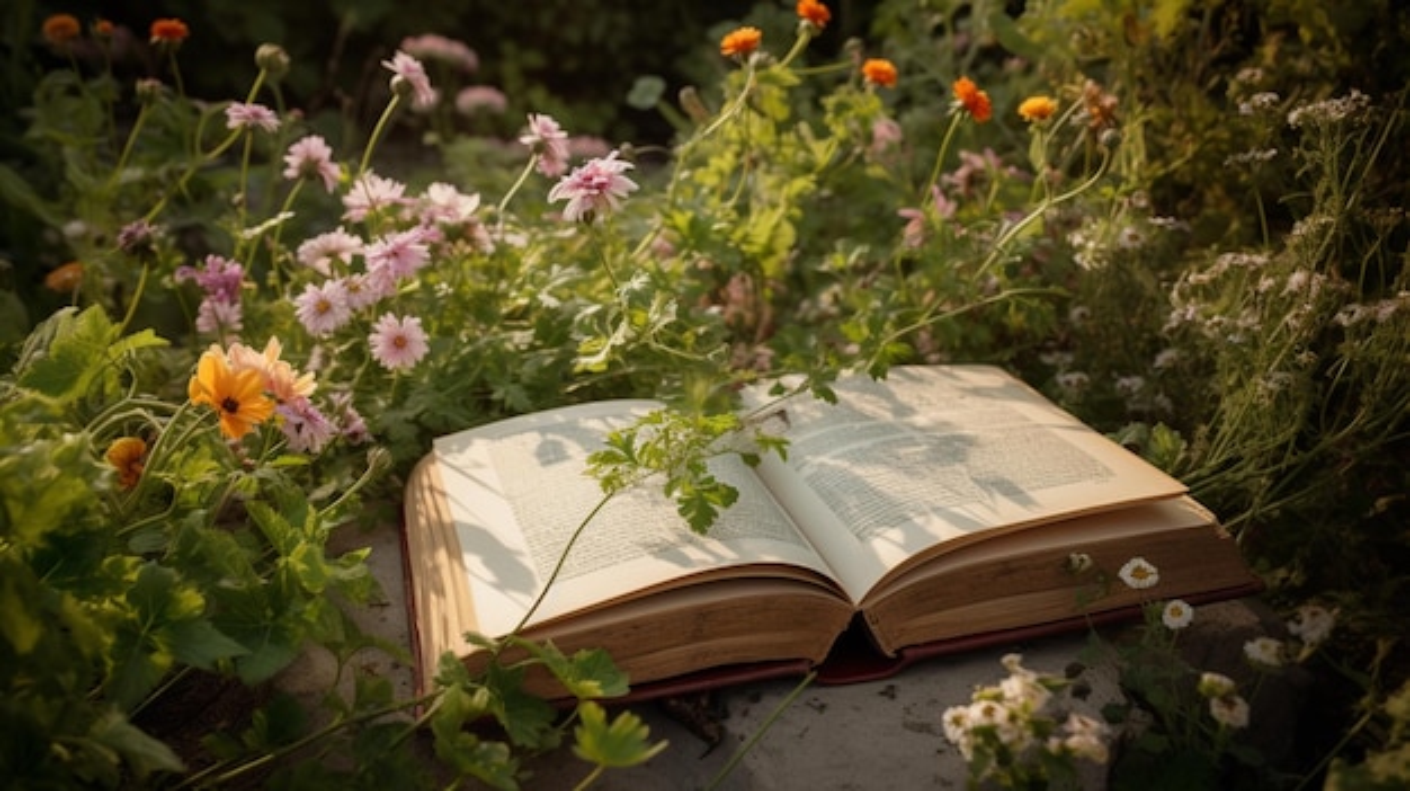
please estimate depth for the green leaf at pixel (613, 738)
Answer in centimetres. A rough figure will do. 56 centimetres
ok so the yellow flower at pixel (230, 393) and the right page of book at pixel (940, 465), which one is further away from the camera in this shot the right page of book
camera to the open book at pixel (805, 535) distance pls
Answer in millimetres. 703 millimetres
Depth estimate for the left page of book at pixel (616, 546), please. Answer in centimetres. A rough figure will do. 66 centimetres
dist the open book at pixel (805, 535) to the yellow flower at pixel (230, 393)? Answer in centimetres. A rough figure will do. 23 centimetres
